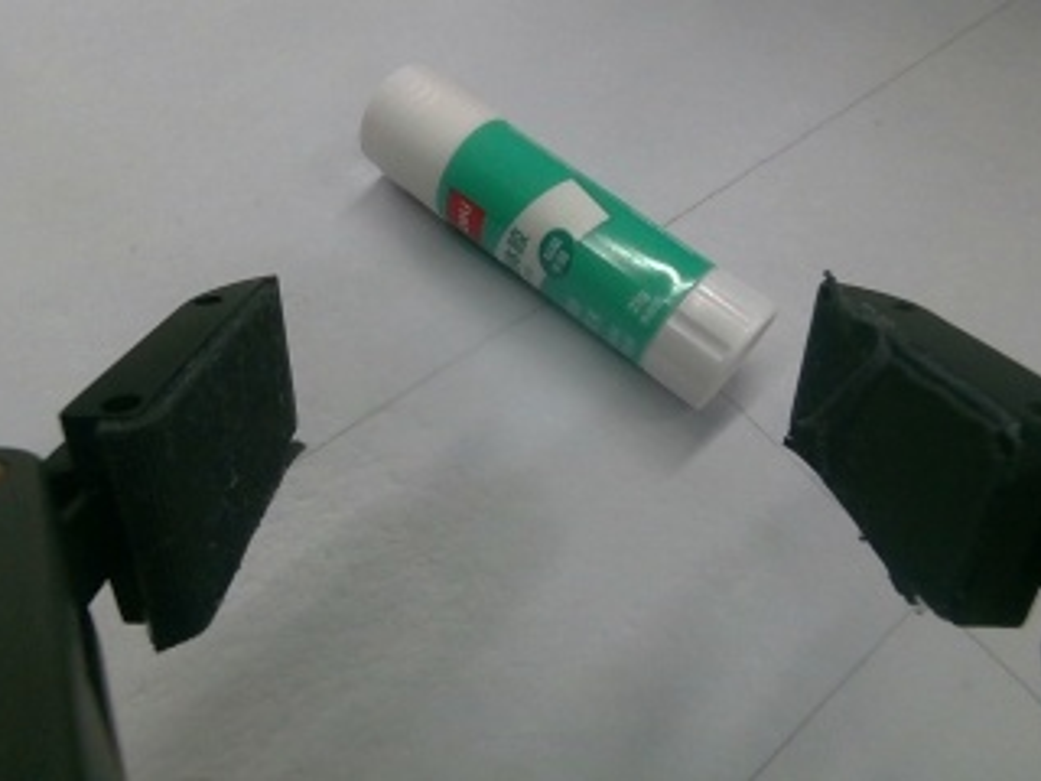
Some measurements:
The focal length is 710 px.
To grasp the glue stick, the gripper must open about 23 millimeters.
